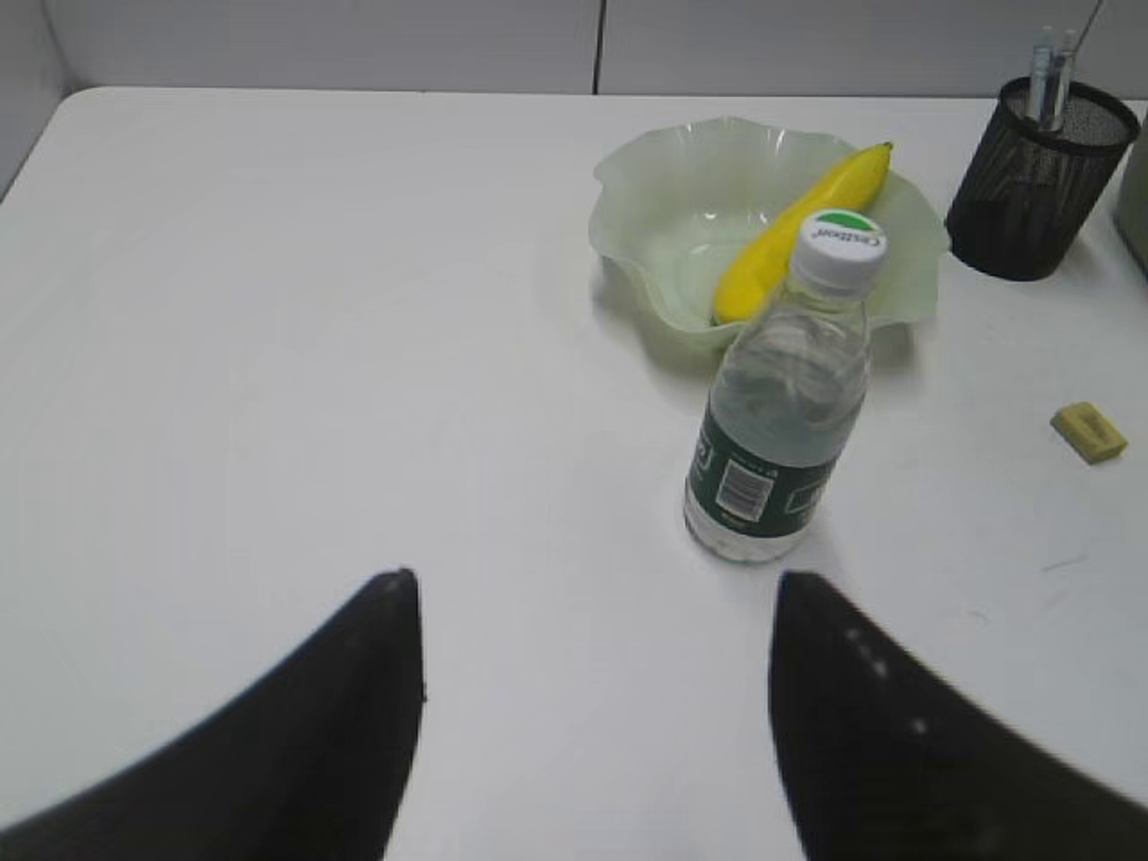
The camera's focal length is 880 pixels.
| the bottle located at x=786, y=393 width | 5.4 centimetres. |
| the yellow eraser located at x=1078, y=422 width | 2.4 centimetres. |
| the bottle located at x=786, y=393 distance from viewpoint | 33.9 centimetres. |
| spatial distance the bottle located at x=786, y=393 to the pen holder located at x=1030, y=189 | 30.2 centimetres. |
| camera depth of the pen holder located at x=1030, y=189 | 53.6 centimetres. |
